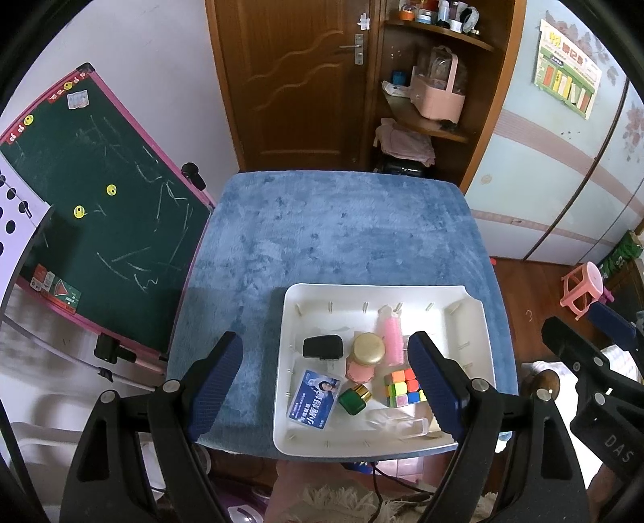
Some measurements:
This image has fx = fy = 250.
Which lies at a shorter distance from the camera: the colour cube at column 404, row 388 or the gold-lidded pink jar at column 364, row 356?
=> The colour cube
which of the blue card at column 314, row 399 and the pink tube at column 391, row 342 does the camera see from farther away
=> The pink tube
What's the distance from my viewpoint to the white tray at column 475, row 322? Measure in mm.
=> 345 millimetres
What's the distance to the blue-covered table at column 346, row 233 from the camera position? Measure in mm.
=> 517 millimetres
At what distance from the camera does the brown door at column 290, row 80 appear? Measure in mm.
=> 1067 millimetres
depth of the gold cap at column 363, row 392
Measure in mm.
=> 323 millimetres
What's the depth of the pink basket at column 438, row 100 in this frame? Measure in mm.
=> 710 millimetres
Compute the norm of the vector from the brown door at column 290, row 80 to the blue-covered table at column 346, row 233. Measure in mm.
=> 1132 millimetres
